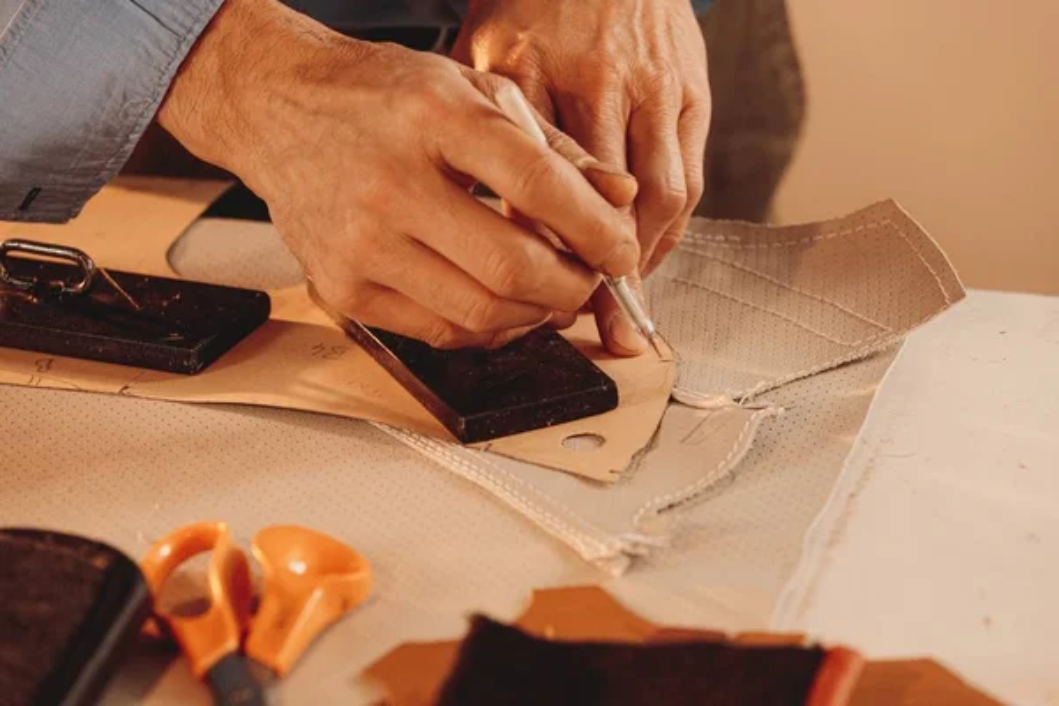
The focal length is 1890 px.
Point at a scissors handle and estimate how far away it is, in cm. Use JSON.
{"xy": [221, 592], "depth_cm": 68.5}
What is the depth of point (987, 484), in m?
0.78
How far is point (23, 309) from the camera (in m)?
0.88
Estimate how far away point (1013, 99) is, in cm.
118.3
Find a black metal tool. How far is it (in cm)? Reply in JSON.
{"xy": [489, 382], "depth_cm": 83.0}
